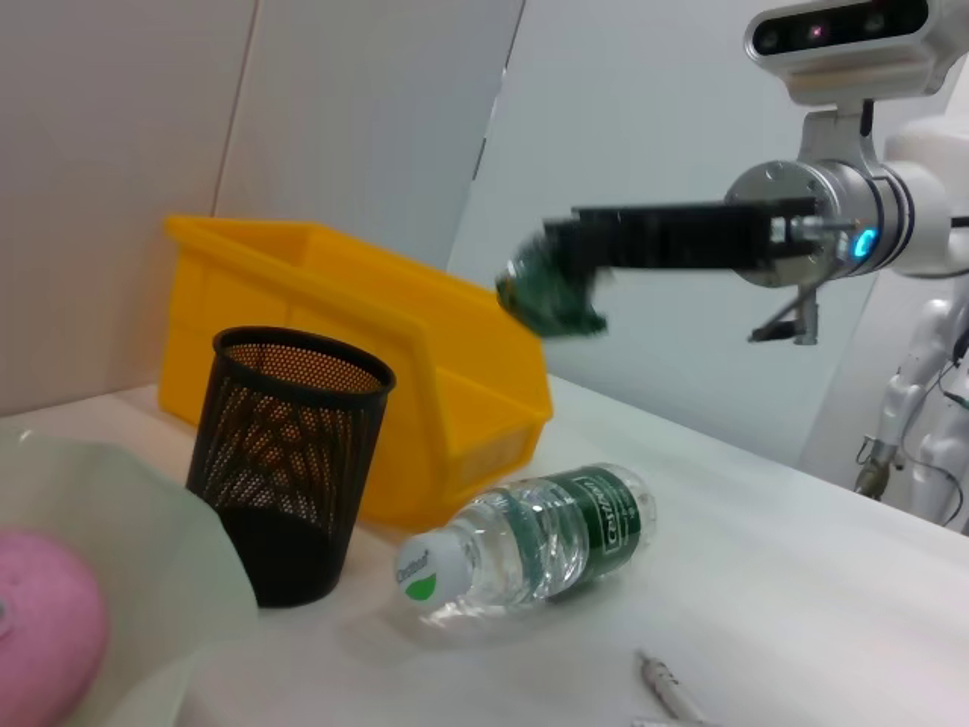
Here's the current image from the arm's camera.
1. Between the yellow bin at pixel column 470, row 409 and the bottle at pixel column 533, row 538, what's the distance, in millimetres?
167mm
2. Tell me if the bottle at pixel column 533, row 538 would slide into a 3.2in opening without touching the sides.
yep
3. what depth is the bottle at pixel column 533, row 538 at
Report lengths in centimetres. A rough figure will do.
45cm
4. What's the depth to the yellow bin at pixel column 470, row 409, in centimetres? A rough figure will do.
60cm
